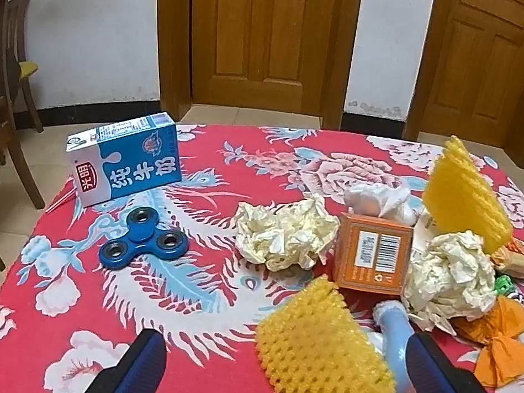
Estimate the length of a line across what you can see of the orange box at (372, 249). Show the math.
Actual span: about 4.6 cm
Opposite edges: (366, 291), (377, 218)
Span in pixels = sqrt((377 - 366)^2 + (291 - 218)^2) = 74 px
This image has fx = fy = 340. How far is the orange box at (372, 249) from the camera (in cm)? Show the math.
Distance from the camera = focal length * actual span / span in pixels = 340 * 4.6 / 74 = 21.1 cm
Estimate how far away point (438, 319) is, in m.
0.201
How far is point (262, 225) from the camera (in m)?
0.238
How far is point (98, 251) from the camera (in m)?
0.249
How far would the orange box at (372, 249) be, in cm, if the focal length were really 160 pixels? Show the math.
Distance from the camera = focal length * actual span / span in pixels = 160 * 4.6 / 74 = 9.9 cm
